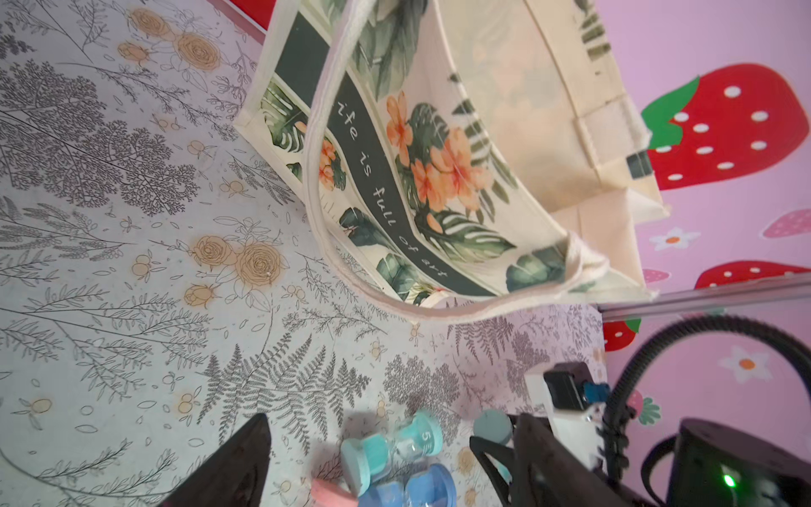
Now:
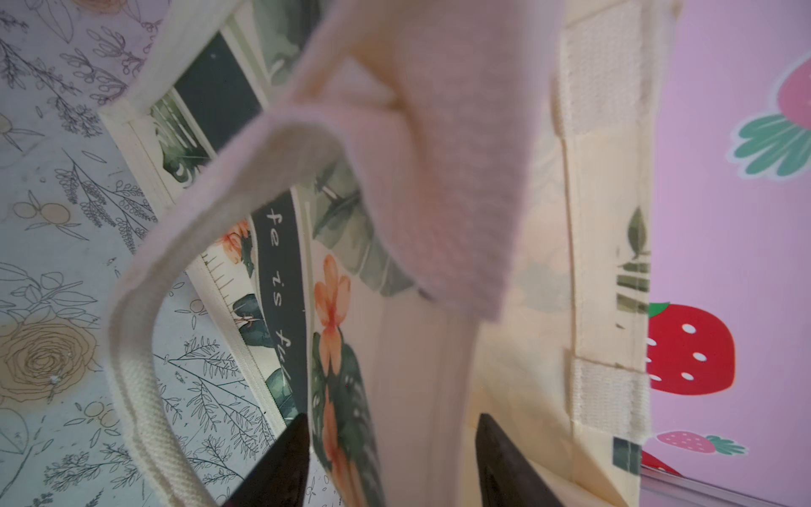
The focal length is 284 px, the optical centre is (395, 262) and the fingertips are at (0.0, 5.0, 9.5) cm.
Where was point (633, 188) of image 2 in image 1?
out of view
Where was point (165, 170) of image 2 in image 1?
[275, 145]
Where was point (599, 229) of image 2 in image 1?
[555, 11]
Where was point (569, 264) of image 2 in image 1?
[548, 53]
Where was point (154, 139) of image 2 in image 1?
[264, 126]
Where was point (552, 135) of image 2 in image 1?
out of view
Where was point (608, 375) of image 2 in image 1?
[603, 113]
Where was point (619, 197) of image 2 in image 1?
out of view
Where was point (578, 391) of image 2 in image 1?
[589, 143]
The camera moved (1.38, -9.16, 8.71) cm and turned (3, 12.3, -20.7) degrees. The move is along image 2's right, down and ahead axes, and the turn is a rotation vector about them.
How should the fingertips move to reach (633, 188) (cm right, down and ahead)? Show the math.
Match in image 1: out of view, so can't triangulate
Estimated depth ≈ 12.7 cm
Right of the camera ≈ 10.7 cm
Down from the camera ≈ -3.1 cm
Offset = (right, down, depth) − fingertips = (10.7, -3.1, 12.7) − (0.0, 5.0, 9.5) = (10.7, -8.1, 3.2) cm
Is that point where the fingertips would close? no
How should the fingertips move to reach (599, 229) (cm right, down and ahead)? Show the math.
Match in image 1: (555, 11)
Lens distortion: small, but non-square pixels can throw off triangulation
Estimated depth ≈ 14.0 cm
Right of the camera = (x − centre x) × depth / focal length = (599 − 395) × 14.0 / 284 = 10.1 cm
Down from the camera = (y − centre y) × depth / focal length = (229 − 262) × 14.0 / 284 = -1.6 cm
Offset = (right, down, depth) − fingertips = (10.1, -1.6, 14.0) − (0.0, 5.0, 9.5) = (10.1, -6.6, 4.5) cm
Is that point where the fingertips would close? no
